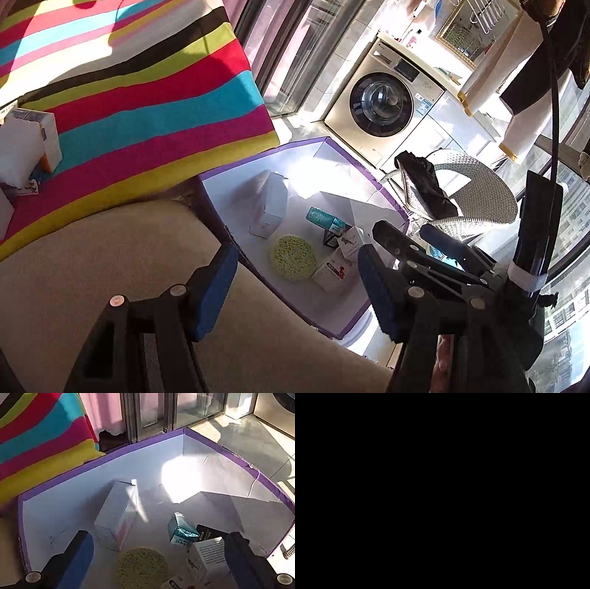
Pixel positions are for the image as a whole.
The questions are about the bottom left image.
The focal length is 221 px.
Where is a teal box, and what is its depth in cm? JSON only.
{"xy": [181, 531], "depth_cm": 30.7}
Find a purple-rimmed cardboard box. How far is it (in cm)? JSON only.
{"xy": [261, 478], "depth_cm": 28.9}
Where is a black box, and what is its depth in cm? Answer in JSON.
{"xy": [209, 531], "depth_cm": 30.7}
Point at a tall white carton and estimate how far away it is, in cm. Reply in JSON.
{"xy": [116, 519], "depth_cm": 29.4}
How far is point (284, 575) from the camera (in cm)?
6.8
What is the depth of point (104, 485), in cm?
34.4
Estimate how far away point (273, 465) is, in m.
1.182
